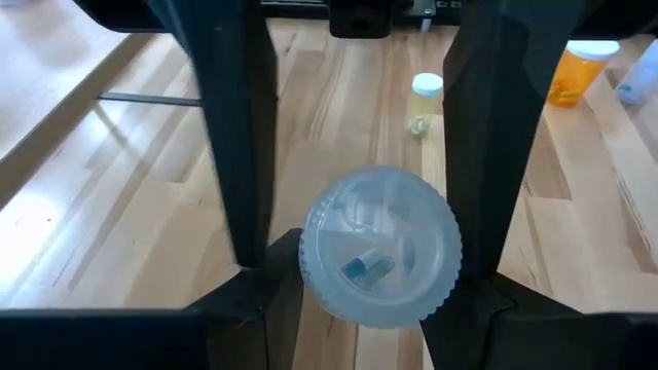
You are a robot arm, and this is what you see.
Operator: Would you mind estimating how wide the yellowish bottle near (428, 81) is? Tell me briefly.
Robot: Around 2.4 cm across.
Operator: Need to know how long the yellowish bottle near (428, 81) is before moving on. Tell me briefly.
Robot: I'd guess 6.4 cm.
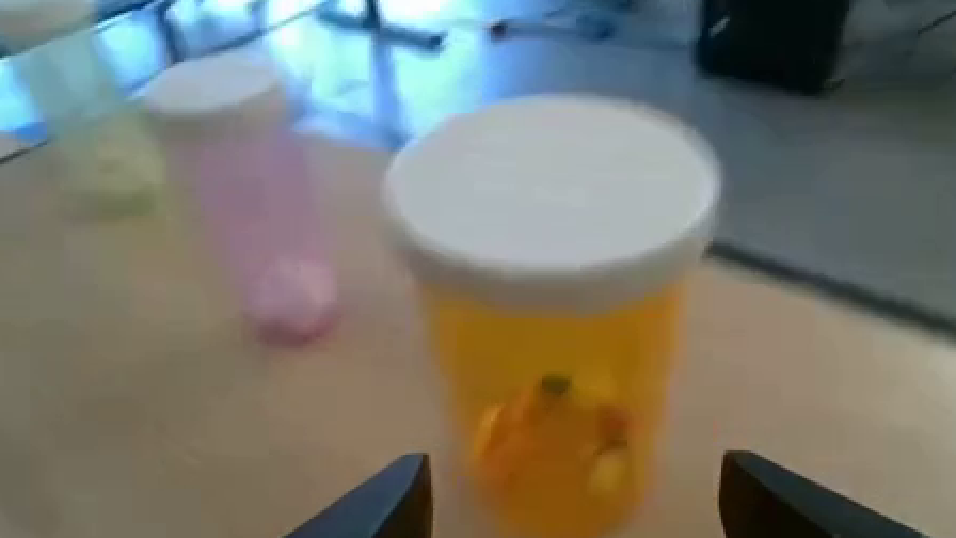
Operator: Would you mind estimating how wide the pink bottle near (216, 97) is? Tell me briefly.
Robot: Around 2.5 cm across.
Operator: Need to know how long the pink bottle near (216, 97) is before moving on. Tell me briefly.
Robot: I'd guess 6.4 cm.
